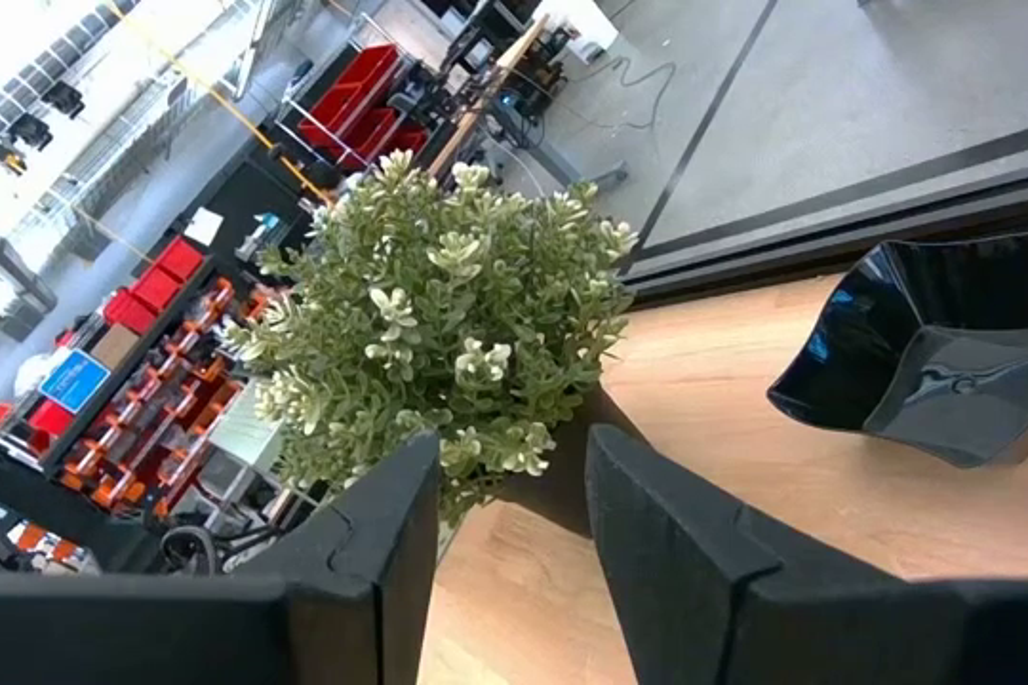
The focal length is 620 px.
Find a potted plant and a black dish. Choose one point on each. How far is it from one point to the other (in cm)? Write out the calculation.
Potted plant: pixel (442, 330), depth ≈ 24.7 cm
Black dish: pixel (922, 370), depth ≈ 25.0 cm
Gap in the image plane ≈ 19.7 cm
Depth gap = 25.0 - 24.7 = 0.3 cm
Straight-line distance = √(gap in the image plane² + depth gap²) = √(19.7² + 0.3²) = 19.7 cm
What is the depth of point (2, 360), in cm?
347.0
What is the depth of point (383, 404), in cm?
26.2
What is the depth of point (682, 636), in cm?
7.0
